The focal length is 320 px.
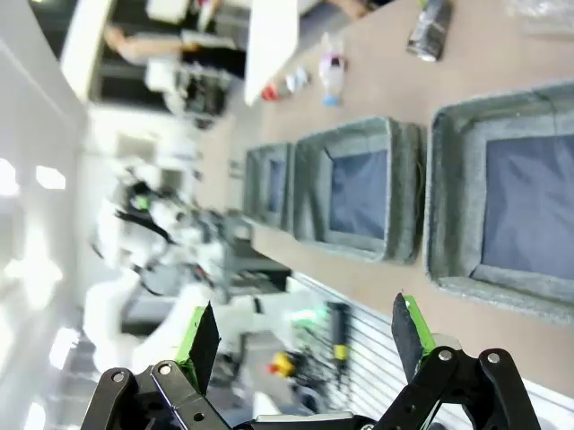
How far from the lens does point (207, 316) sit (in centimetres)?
13.0

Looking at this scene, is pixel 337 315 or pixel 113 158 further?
pixel 113 158

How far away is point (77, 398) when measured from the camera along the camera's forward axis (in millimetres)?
2875

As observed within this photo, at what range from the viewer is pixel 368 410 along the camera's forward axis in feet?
2.482

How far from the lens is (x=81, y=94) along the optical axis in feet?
14.591

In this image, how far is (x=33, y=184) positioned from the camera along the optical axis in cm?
290.5

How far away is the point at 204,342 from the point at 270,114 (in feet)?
3.335

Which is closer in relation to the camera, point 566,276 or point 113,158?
point 566,276

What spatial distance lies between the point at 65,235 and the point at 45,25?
353.3 cm

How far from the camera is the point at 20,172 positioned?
2.494 meters

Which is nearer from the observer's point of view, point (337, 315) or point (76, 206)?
point (337, 315)

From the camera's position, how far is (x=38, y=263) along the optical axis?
3034 mm

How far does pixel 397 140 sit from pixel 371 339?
0.532m

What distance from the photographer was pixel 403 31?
509 millimetres

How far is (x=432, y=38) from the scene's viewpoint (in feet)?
1.361

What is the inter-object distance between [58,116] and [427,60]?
471.3 cm

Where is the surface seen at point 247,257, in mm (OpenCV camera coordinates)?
(-256, 231, 2149)

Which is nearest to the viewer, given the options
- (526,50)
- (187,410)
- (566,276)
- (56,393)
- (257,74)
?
(187,410)

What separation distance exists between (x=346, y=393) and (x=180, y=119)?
541.5cm

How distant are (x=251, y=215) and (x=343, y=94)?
1.629 ft

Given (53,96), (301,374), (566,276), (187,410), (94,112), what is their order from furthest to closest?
(94,112)
(53,96)
(301,374)
(566,276)
(187,410)

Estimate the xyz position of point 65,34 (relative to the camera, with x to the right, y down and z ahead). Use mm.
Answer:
(-3577, -3060, 3823)

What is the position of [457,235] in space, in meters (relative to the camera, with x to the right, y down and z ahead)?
(0.226, 0.017, 0.392)
